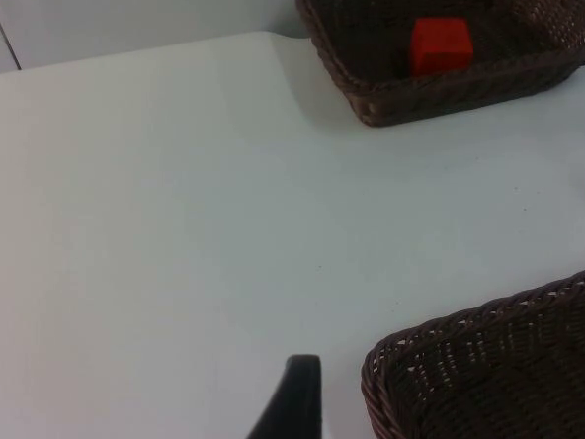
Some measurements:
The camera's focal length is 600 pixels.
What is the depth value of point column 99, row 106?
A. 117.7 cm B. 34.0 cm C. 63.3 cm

C

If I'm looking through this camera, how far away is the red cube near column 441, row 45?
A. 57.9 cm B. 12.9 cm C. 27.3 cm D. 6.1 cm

A

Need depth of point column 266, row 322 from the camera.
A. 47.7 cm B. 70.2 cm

A

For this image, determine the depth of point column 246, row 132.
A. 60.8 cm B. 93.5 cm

A

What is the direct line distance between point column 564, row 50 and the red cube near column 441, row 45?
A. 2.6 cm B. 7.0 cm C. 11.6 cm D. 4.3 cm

C

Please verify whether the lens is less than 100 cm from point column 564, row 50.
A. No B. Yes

B

